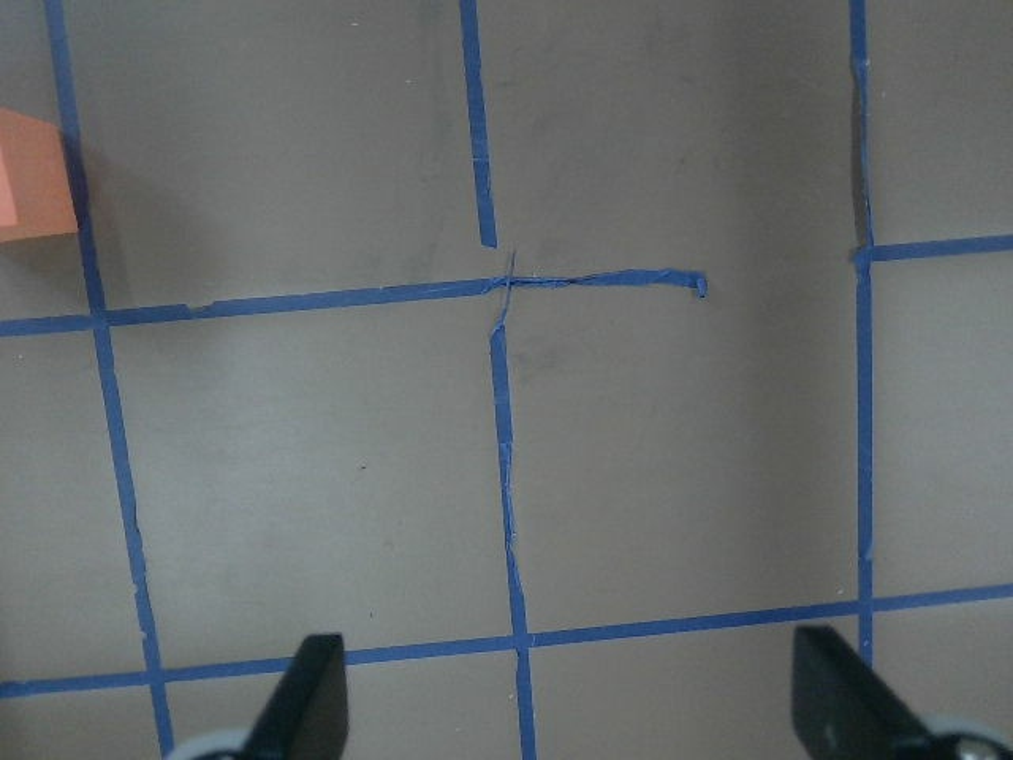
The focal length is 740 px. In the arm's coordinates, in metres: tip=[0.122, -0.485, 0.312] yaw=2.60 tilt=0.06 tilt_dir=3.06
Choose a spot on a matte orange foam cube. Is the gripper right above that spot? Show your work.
Matte orange foam cube: pixel (37, 206)
Where the gripper would land: (508, 434)
Gap right in the image ≈ -0.259 m
Gap up in the image ≈ 0.143 m
Image right, in the arm's axes = (cos(yaw), sin(yaw)) = (cos(2.60), sin(2.60)) = (-0.857, 0.516)
Image up, in the arm's axes = (-sin(yaw), cos(yaw)) = (-0.516, -0.857)
Move = gap right · image right + gap up · image up = -0.259 · (-0.857, 0.516) + 0.143 · (-0.516, -0.857) = (0.148, -0.256) m
Target = tip + move = (0.122, -0.485) + (0.148, -0.256) = (0.270, -0.741) m
Length of the move = √(0.148² + (-0.256)²) = 0.296 m
Lined up (within 0.02 m)? 0.296 ≥ 0.02, so no
